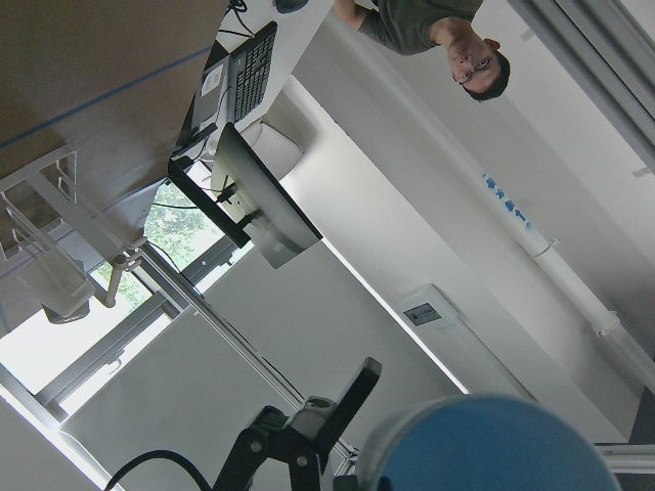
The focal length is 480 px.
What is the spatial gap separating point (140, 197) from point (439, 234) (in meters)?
1.650

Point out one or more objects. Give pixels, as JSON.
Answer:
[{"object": "bright window", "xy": [176, 227]}]

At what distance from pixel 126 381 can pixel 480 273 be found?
182.8 centimetres

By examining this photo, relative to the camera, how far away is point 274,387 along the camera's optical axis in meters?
1.375

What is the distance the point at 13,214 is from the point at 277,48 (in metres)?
0.877

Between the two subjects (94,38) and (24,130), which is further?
(24,130)

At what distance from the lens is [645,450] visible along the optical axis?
716 mm

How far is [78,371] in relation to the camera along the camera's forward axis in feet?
7.740

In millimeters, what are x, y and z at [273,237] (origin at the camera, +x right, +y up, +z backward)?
(-139, 27, -1223)

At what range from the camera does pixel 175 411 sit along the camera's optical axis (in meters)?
2.332

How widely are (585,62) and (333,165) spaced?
2.128 metres

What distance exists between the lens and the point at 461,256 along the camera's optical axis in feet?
7.922

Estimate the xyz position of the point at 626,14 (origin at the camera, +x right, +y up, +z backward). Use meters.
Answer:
(0.257, 0.201, -0.406)

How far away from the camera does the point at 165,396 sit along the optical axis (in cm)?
233.4

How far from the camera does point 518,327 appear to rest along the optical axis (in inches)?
97.37

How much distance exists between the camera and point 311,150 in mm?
2552

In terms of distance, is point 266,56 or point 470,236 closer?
point 266,56
